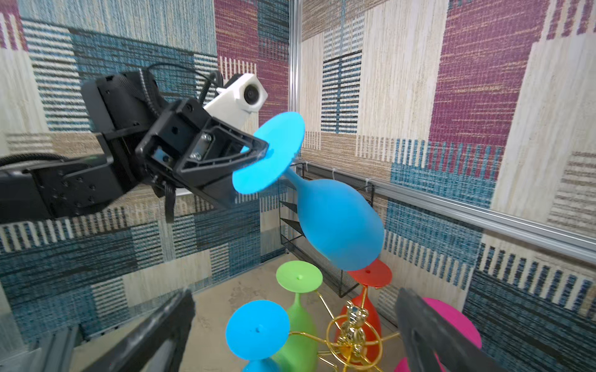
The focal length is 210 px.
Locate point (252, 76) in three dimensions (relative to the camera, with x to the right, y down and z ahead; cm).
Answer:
(-4.8, -11.5, 24.0)

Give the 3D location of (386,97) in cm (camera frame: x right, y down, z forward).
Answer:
(24.1, -21.1, 54.7)

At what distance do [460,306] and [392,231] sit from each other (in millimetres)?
211

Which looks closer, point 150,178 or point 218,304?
point 150,178

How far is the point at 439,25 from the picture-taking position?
0.433m

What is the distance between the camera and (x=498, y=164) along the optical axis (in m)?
0.401

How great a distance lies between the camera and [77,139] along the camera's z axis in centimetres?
51.1

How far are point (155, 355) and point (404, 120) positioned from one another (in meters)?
0.591

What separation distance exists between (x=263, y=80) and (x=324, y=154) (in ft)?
1.106

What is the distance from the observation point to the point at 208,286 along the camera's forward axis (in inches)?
29.21

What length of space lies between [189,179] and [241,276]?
696 millimetres

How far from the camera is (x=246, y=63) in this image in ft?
2.346

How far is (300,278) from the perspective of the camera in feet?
1.111

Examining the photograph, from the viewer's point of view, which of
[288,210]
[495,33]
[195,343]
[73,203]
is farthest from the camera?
[288,210]

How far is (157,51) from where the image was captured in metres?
0.566

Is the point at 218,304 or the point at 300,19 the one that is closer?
the point at 218,304

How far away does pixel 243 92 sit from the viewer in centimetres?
23.8

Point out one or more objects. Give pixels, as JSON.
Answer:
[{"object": "blue wine glass", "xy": [339, 224]}]
